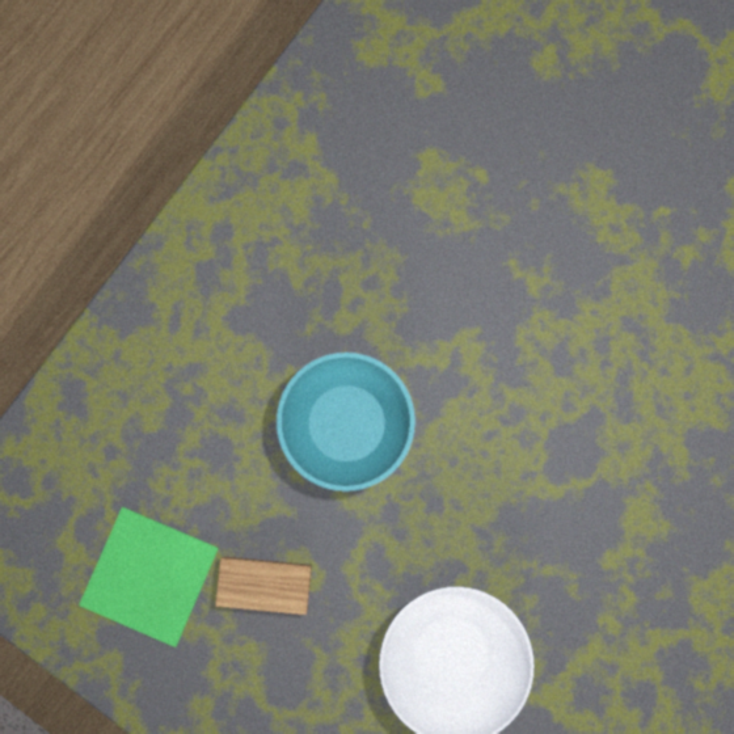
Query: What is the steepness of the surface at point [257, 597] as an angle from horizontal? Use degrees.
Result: 0 degrees
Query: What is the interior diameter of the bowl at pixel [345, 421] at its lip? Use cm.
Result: 9.7cm
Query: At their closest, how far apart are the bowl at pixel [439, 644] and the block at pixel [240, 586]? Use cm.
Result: 6.4cm
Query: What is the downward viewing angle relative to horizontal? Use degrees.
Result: 85 degrees
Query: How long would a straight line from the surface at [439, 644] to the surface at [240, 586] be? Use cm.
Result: 16.0cm
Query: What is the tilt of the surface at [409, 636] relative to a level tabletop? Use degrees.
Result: 43 degrees
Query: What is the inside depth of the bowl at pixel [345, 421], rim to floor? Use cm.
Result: 4.1cm
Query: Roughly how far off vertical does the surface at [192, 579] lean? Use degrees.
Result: 90 degrees
